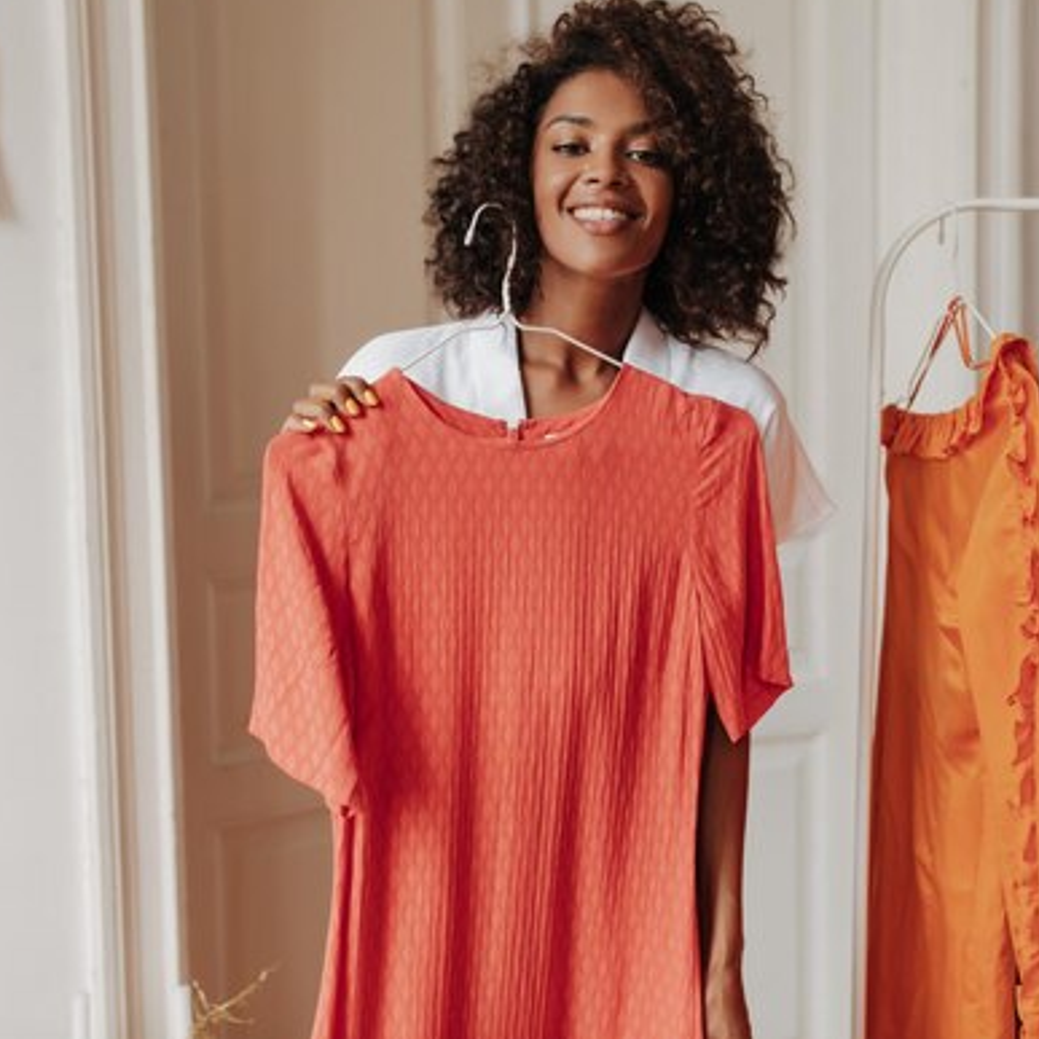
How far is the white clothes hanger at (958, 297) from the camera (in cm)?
133.7
